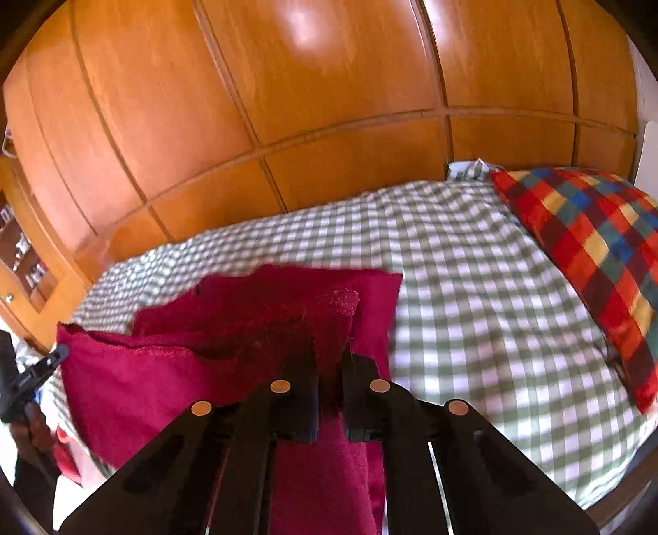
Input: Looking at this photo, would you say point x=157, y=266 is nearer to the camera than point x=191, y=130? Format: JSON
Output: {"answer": false}
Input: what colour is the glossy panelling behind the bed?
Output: It's a warm orange-brown wood colour.
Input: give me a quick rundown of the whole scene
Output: A wide-angle view shows a bed with a green and white checked cover and a plaid pillow, set against glossy wooden panelling. A dark gripper in the foreground is at a crumpled deep red-purple cloth over the bed. Another dark gripper and part of a hand show at the left edge.
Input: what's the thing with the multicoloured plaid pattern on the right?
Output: It looks like a plaid pillow or cushion.
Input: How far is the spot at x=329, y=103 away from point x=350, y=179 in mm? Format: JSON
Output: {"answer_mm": 171}
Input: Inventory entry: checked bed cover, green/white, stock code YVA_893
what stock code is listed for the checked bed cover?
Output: The stock code listed is YVA_893.
